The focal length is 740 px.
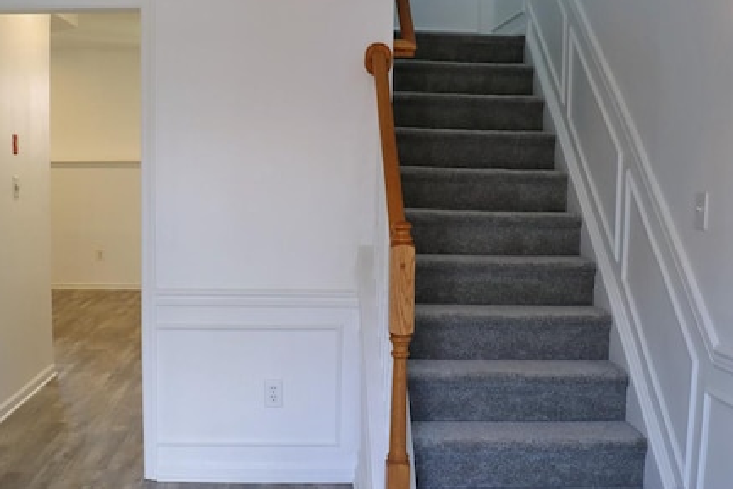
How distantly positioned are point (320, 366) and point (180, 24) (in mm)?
1520

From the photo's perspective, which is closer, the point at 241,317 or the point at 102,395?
the point at 241,317

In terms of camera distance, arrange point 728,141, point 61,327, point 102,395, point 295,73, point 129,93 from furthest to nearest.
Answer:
point 129,93
point 61,327
point 102,395
point 295,73
point 728,141

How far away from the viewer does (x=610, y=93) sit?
313cm

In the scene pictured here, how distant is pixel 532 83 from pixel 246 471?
2625mm

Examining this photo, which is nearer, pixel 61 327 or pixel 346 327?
pixel 346 327

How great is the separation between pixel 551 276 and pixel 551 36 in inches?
58.7

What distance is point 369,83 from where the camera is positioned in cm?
305

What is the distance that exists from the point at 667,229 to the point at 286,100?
59.5 inches

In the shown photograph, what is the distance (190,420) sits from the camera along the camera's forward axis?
121 inches

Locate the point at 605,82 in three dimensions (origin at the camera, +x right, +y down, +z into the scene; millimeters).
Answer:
(985, -672, 3184)

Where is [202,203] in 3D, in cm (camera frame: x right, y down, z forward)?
(-68, -17, 302)

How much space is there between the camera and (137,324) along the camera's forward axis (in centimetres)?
629

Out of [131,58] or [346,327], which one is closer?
[346,327]

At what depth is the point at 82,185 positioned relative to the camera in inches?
312

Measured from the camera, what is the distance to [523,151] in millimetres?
3806

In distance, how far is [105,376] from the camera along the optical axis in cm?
464

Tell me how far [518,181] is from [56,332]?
4122 millimetres

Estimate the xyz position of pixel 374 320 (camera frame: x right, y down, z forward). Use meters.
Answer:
(0.03, 0.28, 2.71)

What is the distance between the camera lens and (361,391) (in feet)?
9.88

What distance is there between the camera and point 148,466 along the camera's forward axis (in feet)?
10.1

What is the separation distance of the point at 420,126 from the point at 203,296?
160cm

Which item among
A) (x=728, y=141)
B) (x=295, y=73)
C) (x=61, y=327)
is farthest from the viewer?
(x=61, y=327)
